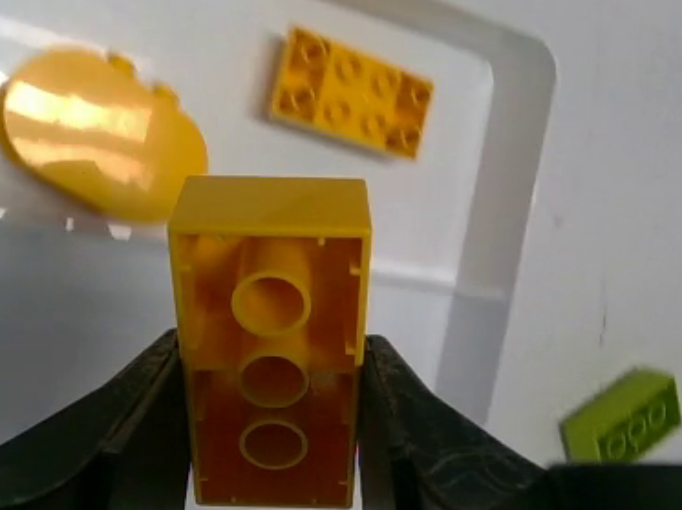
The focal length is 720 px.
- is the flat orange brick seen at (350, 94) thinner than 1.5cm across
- No.
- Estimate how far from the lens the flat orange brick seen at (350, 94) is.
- About 26.2cm.
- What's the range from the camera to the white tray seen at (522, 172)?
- About 29.5cm.
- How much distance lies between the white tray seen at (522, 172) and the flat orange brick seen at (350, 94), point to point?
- About 8.4cm.
